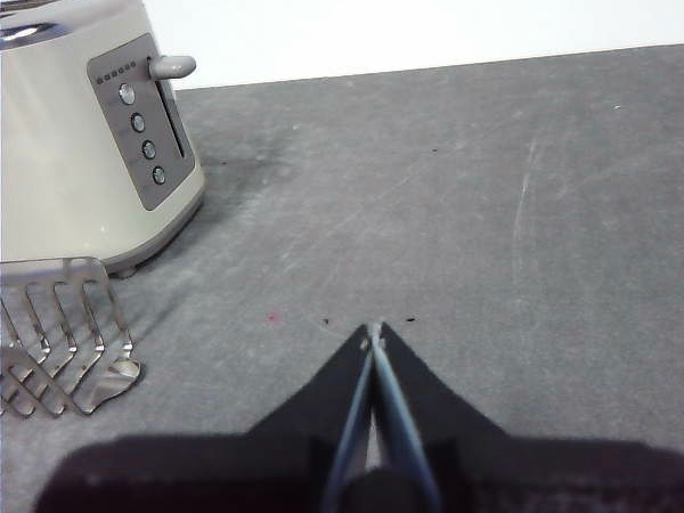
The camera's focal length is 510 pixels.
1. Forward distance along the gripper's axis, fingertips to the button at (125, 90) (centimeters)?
26.0 centimeters
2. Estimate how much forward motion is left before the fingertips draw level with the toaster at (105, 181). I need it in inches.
9.1 inches
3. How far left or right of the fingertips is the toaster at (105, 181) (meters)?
0.179 meters to the left
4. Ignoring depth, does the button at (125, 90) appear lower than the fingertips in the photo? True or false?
false
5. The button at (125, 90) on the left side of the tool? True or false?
true
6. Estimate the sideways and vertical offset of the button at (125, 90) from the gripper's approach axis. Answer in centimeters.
16.9 centimeters to the left, then 3.8 centimeters up
